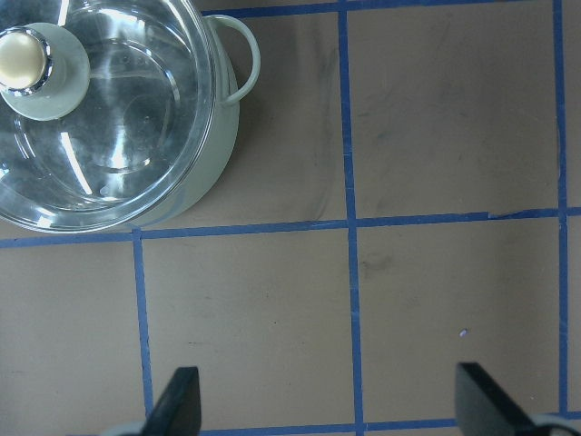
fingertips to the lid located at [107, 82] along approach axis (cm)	22.5
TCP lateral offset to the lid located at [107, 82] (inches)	left: 6.9
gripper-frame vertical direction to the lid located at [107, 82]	up
